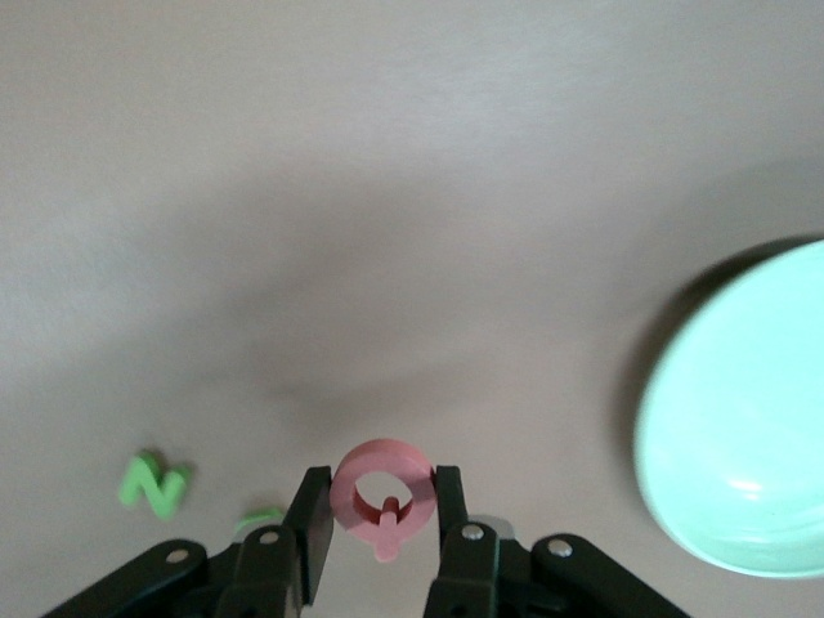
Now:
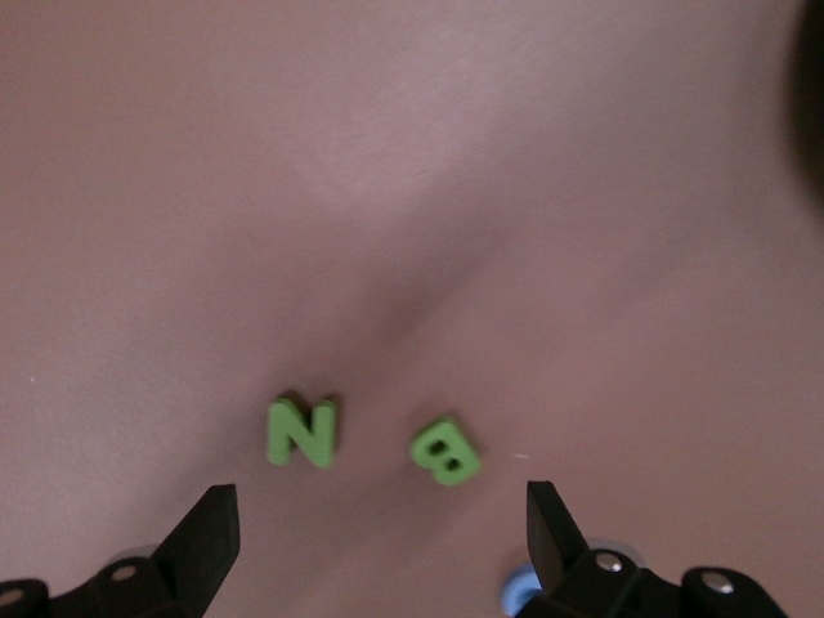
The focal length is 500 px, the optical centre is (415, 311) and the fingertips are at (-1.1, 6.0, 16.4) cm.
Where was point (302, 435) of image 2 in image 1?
[152, 488]
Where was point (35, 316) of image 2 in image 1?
out of view
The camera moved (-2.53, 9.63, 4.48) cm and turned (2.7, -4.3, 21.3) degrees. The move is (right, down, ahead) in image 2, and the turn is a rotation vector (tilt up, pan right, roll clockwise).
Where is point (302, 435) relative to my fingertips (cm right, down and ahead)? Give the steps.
Same point in image 1: (152, 488)
Lens distortion: small
Without the rotation = (152, 488) rotated by (-2.7, 4.3, -21.3) degrees = (277, 585)
Parallax in y = 585 − 435 = 150 px
Pixels from centre = 585 − 311 = 274 px
Depth = (focal length × move down − pixels from centre × move ahead) ÷ parallax = (500 × 9.63 − 274 × 4.48) ÷ 150 = (4815 − 1227.52) ÷ 150 = 3587.48 ÷ 150 = 23.9 cm
Right of the camera = (x − centre x) × depth ÷ focal length = (302 − 415) × 23.9 ÷ 500 = -5.4 cm
Down from the camera = (y − centre y) × depth ÷ focal length = (435 − 311) × 23.9 ÷ 500 = 5.9 cm
From the fingertips = (right, down, depth) − fingertips = (-5.4, 5.9, 23.9) − (-1.1, 6.0, 16.4) = (-4.3, -0.1, 7.5) cm
Between the fingers? no
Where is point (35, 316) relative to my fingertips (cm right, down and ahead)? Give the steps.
Same point in image 1: out of view, so can't triangulate
Depth by eye ≈ 22.1 cm
Right of the camera ≈ -17.0 cm
Down from the camera ≈ 0.2 cm
From the fingertips = (right, down, depth) − fingertips = (-17.0, 0.2, 22.1) − (-1.1, 6.0, 16.4) = (-15.9, -5.8, 5.7) cm
Between the fingers? no
